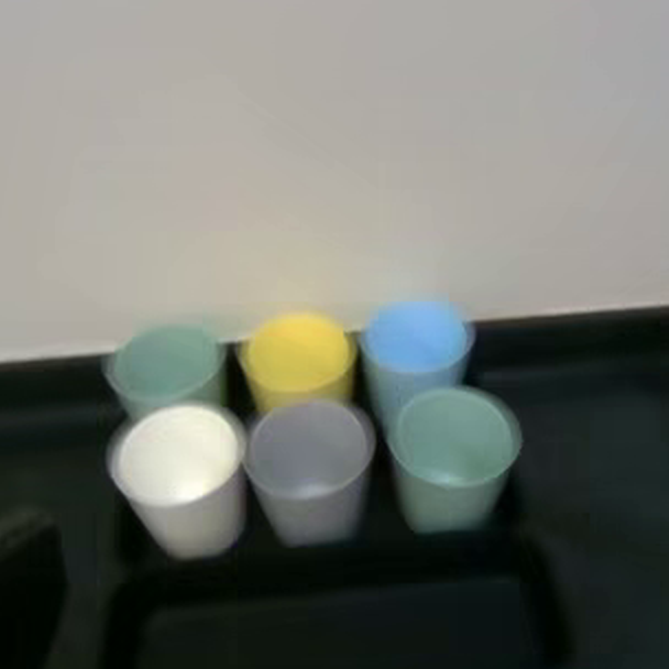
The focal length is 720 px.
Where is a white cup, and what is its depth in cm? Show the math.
Location: (174, 452)
Endpoints: (177, 406), (177, 557)
Apparent size = 557 - 406 = 151 px
True size: about 9.5 cm
Distance from the camera = focal length * true size / apparent size = 720 * 9.5 / 151 = 45.3 cm
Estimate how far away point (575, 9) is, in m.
0.406
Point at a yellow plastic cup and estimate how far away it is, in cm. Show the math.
Location: (298, 353)
Endpoints: (243, 366), (355, 352)
Apparent size = sqrt((355 - 243)^2 + (366 - 352)^2) = 113 px
True size: about 7.9 cm
Distance from the camera = focal length * true size / apparent size = 720 * 7.9 / 113 = 50.3 cm
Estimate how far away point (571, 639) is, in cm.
43.6
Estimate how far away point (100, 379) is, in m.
0.553
